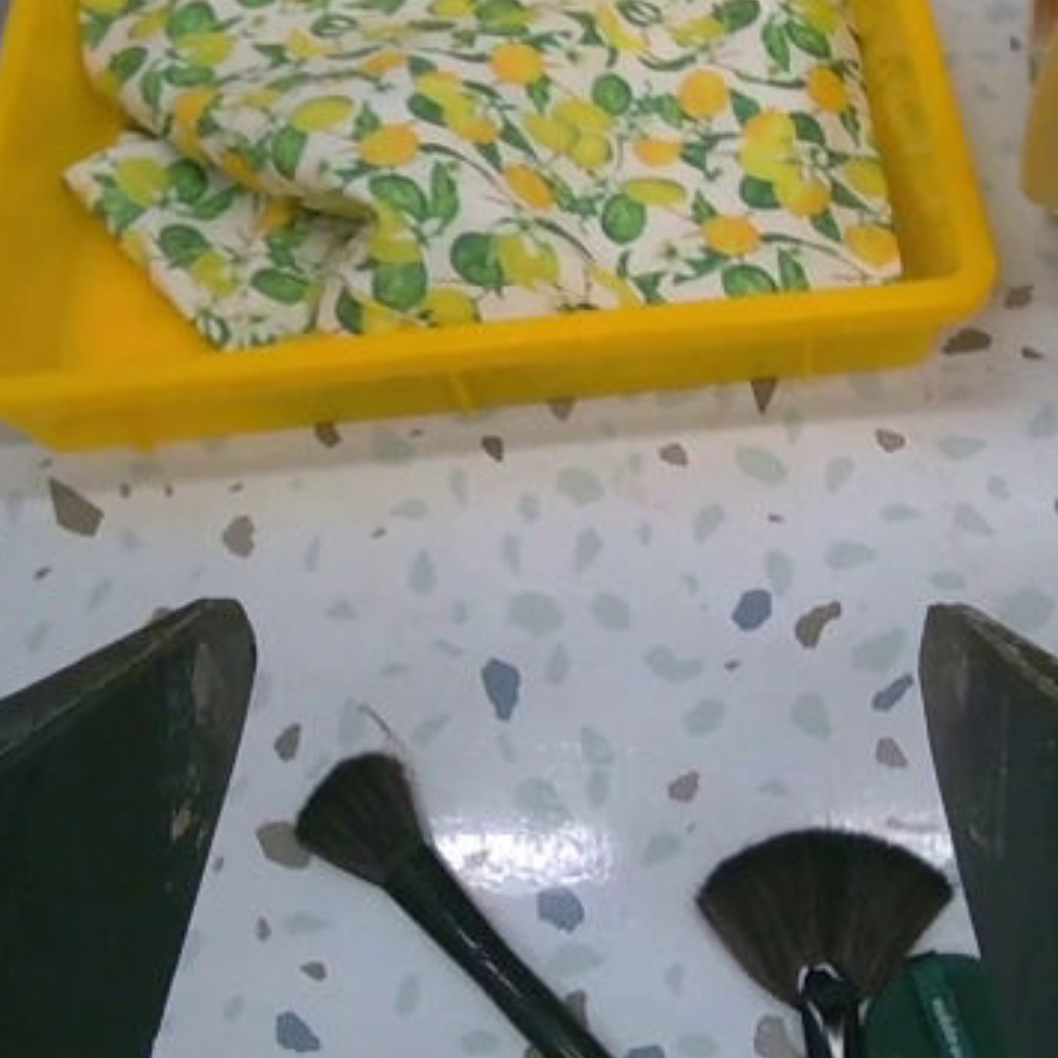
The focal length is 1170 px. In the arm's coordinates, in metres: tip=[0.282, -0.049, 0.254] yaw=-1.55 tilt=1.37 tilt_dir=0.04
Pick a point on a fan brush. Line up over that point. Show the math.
Fan brush: at (824, 916)
Where the gripper would land: (689, 910)
Error right in the image ≈ 0.040 m
Error up in the image ≈ -0.004 m
Image right, in the arm's axes = (cos(yaw), sin(yaw)) = (cos(-1.55), sin(-1.55)) = (0.021, -1.000)
Image up, in the arm's axes = (-sin(yaw), cos(yaw)) = (1.000, 0.021)
Move = error right × image right + error up × image up = 0.040 × (0.021, -1.000) + (-0.004) × (1.000, 0.021) = (-0.003, -0.040) m
New position = tip + move = (0.282, -0.049) + (-0.003, -0.040) = (0.279, -0.089) m
Distance to move = √((-0.003)² + (-0.040)²) = 0.040 m
Lined up already (within 0.02 m)? 0.040 ≥ 0.02, so no
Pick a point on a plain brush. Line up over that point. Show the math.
Plain brush: at (457, 916)
Where the gripper would land: (689, 910)
Error right in the image ≈ -0.070 m
Error up in the image ≈ -0.003 m
Image right, in the arm's axes = (cos(yaw), sin(yaw)) = (cos(-1.55), sin(-1.55)) = (0.021, -1.000)
Image up, in the arm's axes = (-sin(yaw), cos(yaw)) = (1.000, 0.021)
Move = error right × image right + error up × image up = -0.070 × (0.021, -1.000) + (-0.003) × (1.000, 0.021) = (-0.004, 0.070) m
New position = tip + move = (0.282, -0.049) + (-0.004, 0.070) = (0.278, 0.021) m
Distance to move = √((-0.004)² + 0.070²) = 0.070 m
Lined up already (within 0.02 m)? 0.070 ≥ 0.02, so no
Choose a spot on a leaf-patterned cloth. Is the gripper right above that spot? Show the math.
Leaf-patterned cloth: at (514, 117)
Where the gripper would land: (689, 910)
Error right in the image ≈ -0.060 m
Error up in the image ≈ 0.280 m
Image right, in the arm's axes = (cos(yaw), sin(yaw)) = (cos(-1.55), sin(-1.55)) = (0.021, -1.000)
Image up, in the arm's axes = (-sin(yaw), cos(yaw)) = (1.000, 0.021)
Move = error right × image right + error up × image up = -0.060 × (0.021, -1.000) + 0.280 × (1.000, 0.021) = (0.279, 0.066) m
New position = tip + move = (0.282, -0.049) + (0.279, 0.066) = (0.561, 0.017) m
Distance to move = √(0.279² + 0.066²) = 0.287 m
Lined up (within 0.02 m)? 0.287 ≥ 0.02, so no
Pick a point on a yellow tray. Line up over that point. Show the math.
Yellow tray: at (424, 385)
Where the gripper would land: (689, 910)
Error right in the image ≈ -0.091 m
Error up in the image ≈ 0.175 m
Image right, in the arm's axes = (cos(yaw), sin(yaw)) = (cos(-1.55), sin(-1.55)) = (0.021, -1.000)
Image up, in the arm's axes = (-sin(yaw), cos(yaw)) = (1.000, 0.021)
Move = error right × image right + error up × image up = -0.091 × (0.021, -1.000) + 0.175 × (1.000, 0.021) = (0.173, 0.095) m
New position = tip + move = (0.282, -0.049) + (0.173, 0.095) = (0.455, 0.046) m
Distance to move = √(0.173² + 0.095²) = 0.197 m
Lined up already (within 0.02 m)? 0.197 ≥ 0.02, so no
